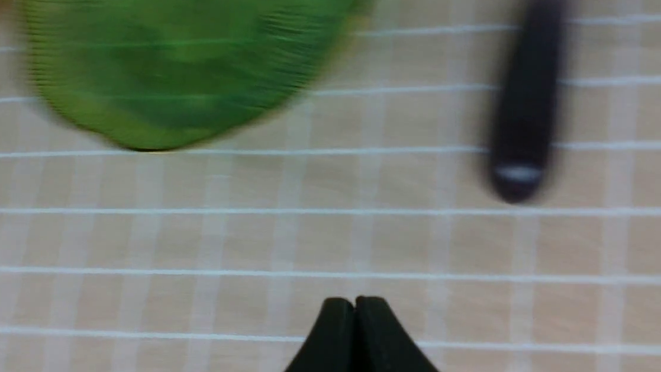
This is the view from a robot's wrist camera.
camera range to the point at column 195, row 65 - 38.5 centimeters.
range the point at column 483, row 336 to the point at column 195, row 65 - 26.3 centimeters.
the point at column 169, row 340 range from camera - 34.7 centimeters.
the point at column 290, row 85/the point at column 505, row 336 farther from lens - The point at column 290, row 85.
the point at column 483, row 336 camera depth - 30.6 centimeters.
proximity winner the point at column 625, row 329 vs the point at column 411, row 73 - The point at column 625, row 329.
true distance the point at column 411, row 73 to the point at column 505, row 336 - 16.9 centimeters.
